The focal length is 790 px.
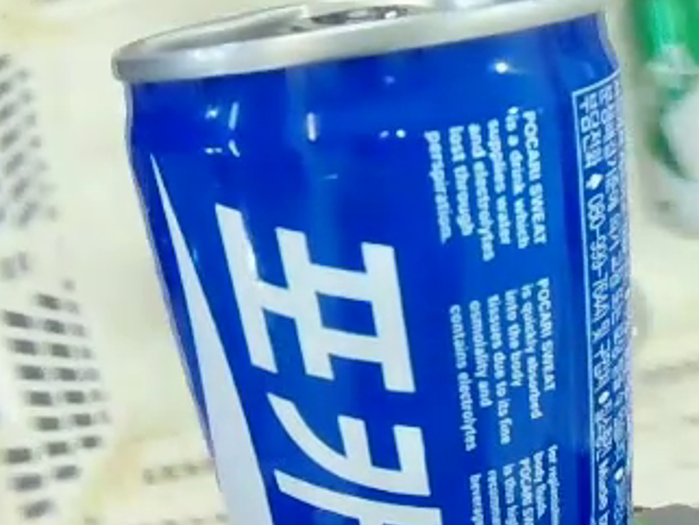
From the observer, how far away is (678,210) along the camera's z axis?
1.241 feet

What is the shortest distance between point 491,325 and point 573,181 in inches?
0.63

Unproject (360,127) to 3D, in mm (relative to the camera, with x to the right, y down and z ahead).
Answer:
(1, -12, 67)

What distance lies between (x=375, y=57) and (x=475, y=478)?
0.04m

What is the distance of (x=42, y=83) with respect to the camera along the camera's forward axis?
15.54 inches

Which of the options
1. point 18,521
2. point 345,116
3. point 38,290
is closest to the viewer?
point 345,116

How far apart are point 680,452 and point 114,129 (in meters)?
0.32

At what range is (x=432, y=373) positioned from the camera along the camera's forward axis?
7.5 centimetres

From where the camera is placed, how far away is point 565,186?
73 mm

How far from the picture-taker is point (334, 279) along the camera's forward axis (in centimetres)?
7.3

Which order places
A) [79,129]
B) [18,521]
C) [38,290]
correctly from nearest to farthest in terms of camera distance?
1. [18,521]
2. [38,290]
3. [79,129]

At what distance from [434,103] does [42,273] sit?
1.077 ft

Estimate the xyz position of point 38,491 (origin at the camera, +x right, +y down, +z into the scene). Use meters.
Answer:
(-0.128, 0.092, 0.296)

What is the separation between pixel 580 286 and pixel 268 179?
33mm

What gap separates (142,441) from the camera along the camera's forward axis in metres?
0.42

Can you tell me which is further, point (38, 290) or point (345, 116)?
point (38, 290)

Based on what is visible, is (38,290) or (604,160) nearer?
(604,160)

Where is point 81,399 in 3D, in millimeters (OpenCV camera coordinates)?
(-132, 67, 370)

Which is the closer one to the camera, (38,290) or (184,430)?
(38,290)

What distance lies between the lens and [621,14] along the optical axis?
0.40 metres

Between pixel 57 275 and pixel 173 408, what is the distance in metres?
0.11

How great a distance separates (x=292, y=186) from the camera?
7.0 centimetres

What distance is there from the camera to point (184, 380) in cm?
43.0
